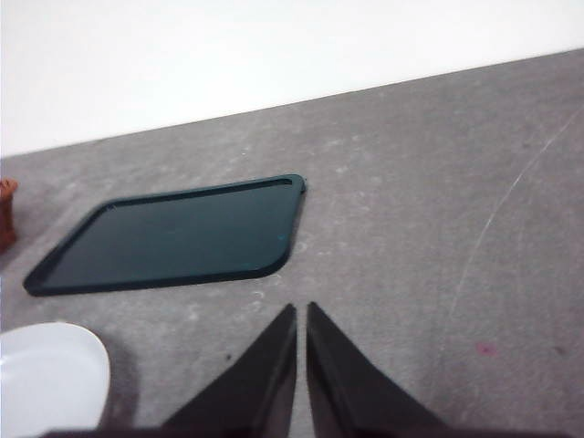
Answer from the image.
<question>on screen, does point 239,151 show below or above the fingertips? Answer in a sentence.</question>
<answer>In the frame, point 239,151 is above the fingertips.</answer>
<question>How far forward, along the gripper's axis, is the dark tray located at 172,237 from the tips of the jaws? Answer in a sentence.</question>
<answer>The axial distance from the jaws to the dark tray located at 172,237 is 27.6 centimeters.</answer>
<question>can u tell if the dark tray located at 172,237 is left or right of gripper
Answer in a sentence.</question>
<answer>Aligning the TCP with the dark tray located at 172,237 requires a shift to the left.</answer>
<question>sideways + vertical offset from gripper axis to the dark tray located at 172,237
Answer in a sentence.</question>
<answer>To center the dark tray located at 172,237 on the tool axis, the gripper moves 12.8 centimeters to the left and 9.7 centimeters down.</answer>
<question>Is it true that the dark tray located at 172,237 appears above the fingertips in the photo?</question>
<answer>Yes.</answer>
